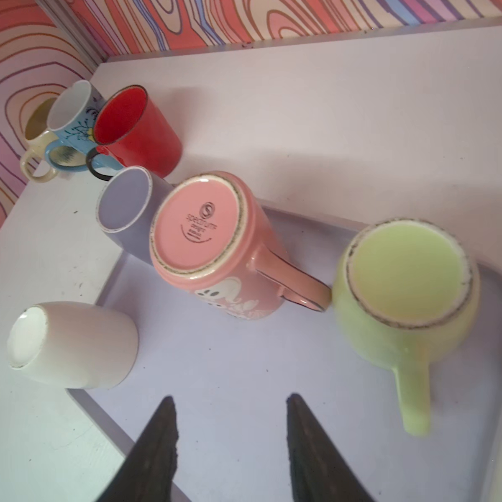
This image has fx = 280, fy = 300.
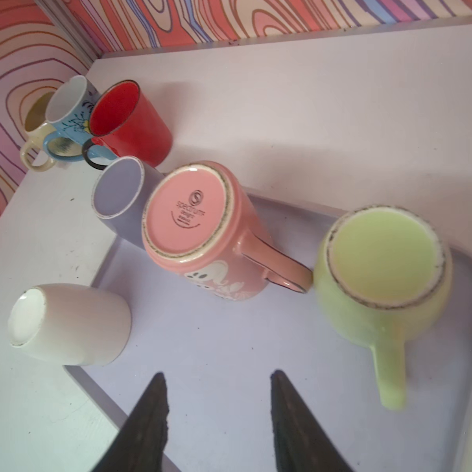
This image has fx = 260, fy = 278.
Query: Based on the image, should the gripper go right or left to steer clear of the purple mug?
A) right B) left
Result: A)
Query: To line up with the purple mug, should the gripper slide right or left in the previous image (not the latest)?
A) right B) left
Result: B)
